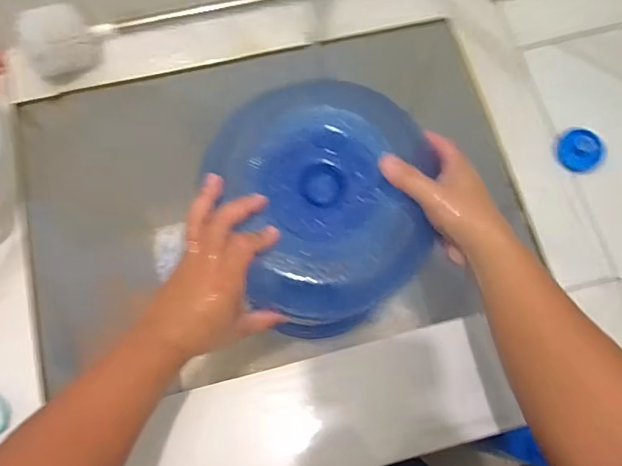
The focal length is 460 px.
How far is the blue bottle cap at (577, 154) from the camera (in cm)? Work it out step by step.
Edges: (555, 151), (606, 151)
Physical span: about 6.4 cm
Apparent span = 606 - 555 = 51 px
Depth = focal length * physical span / apparent span = 460 * 6.4 / 51 = 57.7 cm
